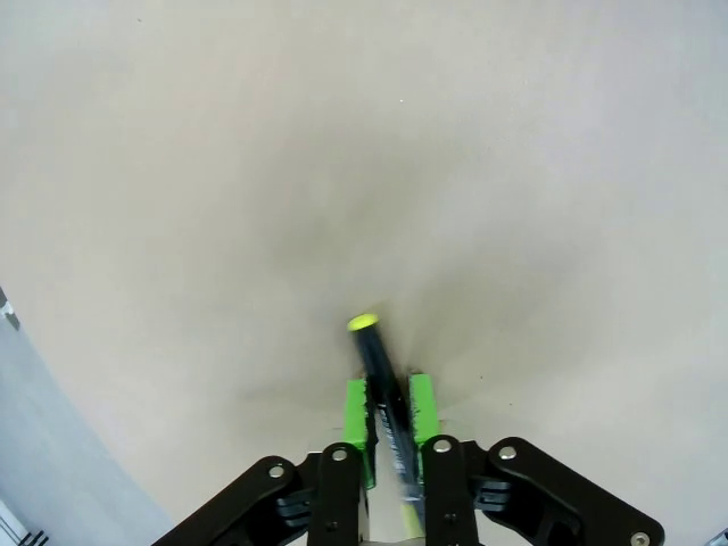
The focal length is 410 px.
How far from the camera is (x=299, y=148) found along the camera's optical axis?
0.14 metres

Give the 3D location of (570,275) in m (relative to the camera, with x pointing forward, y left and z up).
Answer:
(0.138, -0.076, 0.000)

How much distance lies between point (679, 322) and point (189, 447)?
235 millimetres

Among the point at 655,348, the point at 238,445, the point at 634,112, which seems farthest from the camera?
the point at 238,445

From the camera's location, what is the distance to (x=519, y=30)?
11.8 cm

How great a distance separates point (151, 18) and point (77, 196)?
8.6 centimetres

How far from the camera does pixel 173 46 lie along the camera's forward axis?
134mm

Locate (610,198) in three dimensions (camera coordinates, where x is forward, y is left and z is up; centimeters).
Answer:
(12.9, -9.0, 2.8)

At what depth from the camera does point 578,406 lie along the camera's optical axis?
0.15 meters

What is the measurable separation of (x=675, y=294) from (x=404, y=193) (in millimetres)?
118

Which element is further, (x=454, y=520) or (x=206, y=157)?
(x=206, y=157)

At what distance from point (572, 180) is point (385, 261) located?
2.90 inches

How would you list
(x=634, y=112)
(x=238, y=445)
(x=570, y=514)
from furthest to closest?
1. (x=238, y=445)
2. (x=634, y=112)
3. (x=570, y=514)

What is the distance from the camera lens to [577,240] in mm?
134

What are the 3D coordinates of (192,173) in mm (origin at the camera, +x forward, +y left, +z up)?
(147, 65, 39)

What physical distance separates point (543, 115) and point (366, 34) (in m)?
0.07

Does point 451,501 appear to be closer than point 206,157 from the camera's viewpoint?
Yes

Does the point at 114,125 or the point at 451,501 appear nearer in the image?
the point at 451,501

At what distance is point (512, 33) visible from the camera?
11.9 centimetres

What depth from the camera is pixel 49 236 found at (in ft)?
0.54

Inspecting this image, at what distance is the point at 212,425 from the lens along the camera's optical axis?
0.578 ft

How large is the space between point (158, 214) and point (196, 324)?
4.8 cm

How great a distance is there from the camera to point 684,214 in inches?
4.92
